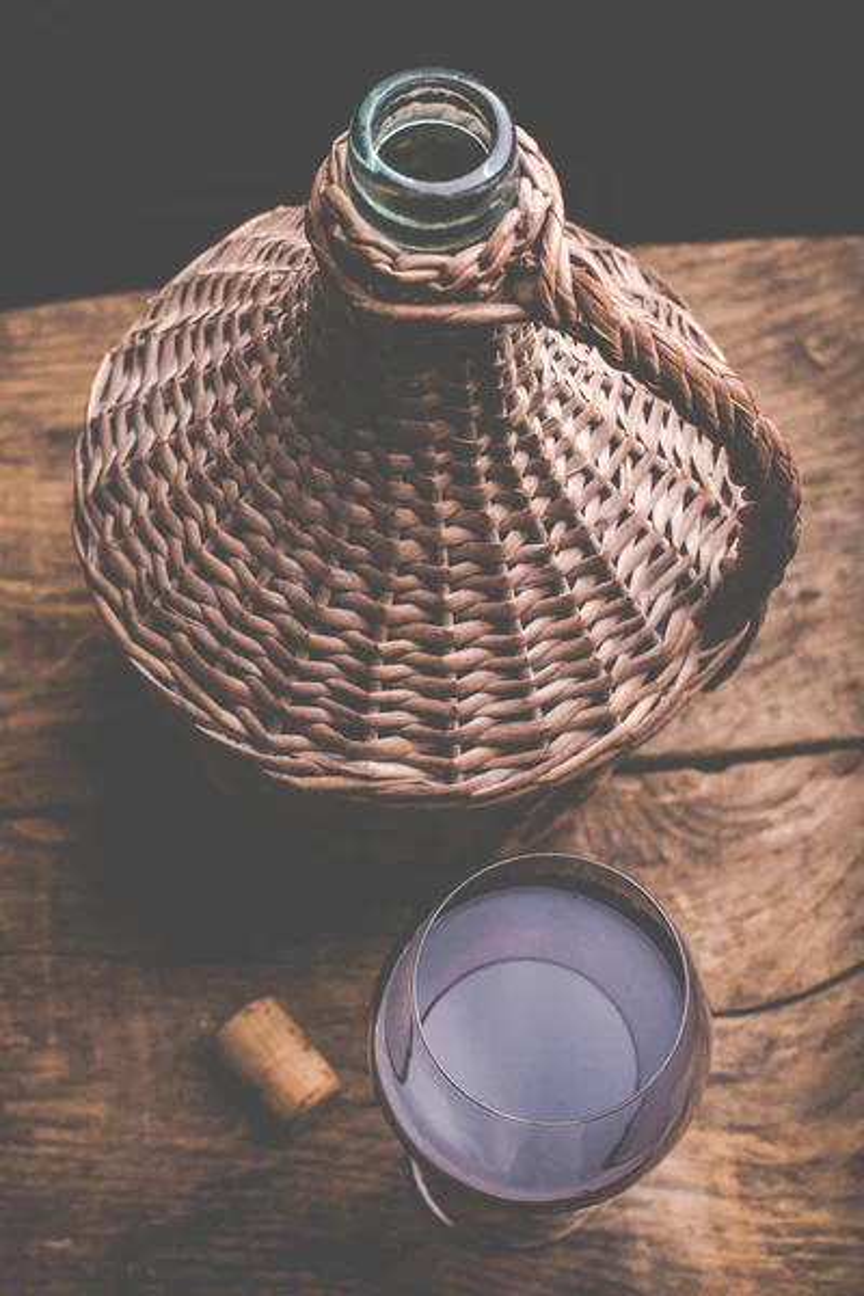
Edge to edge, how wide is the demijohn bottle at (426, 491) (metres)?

0.209

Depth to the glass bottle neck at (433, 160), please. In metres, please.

0.562

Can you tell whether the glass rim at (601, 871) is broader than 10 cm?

No

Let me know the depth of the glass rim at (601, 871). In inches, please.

23.9

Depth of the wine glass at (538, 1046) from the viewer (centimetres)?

62.8

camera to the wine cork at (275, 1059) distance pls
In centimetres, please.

65.1

